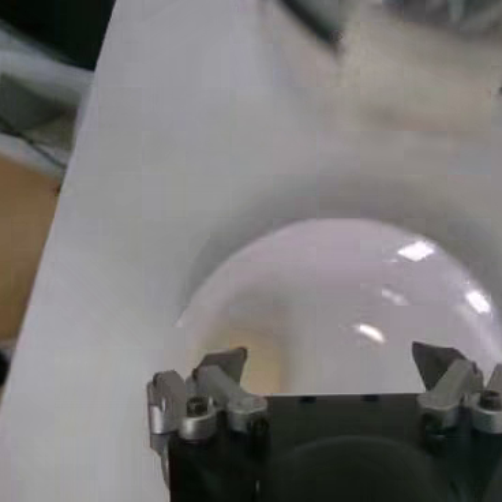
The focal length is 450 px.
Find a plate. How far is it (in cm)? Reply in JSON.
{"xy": [344, 295], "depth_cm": 41.5}
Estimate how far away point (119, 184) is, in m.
0.415
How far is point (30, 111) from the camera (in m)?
0.971
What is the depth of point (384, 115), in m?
0.231
